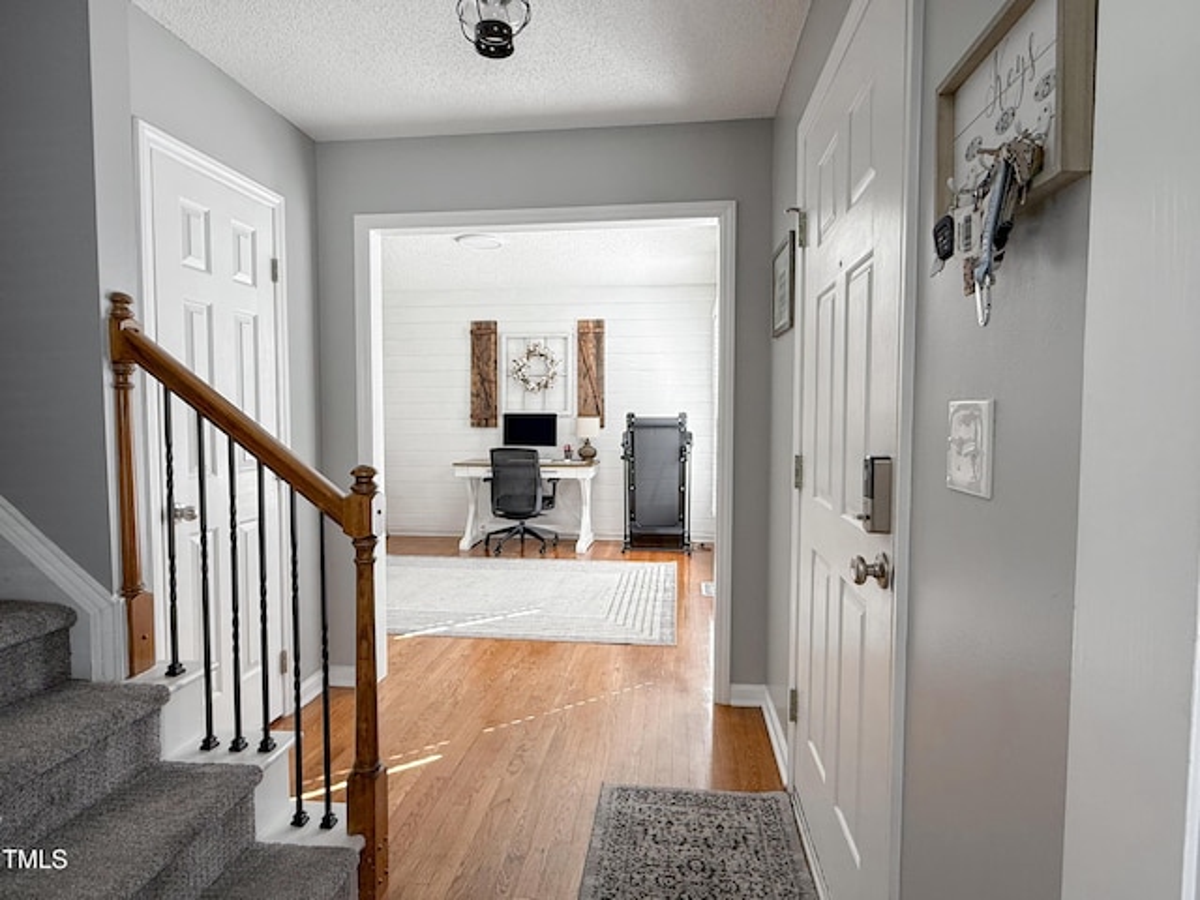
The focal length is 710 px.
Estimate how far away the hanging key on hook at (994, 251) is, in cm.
78.1
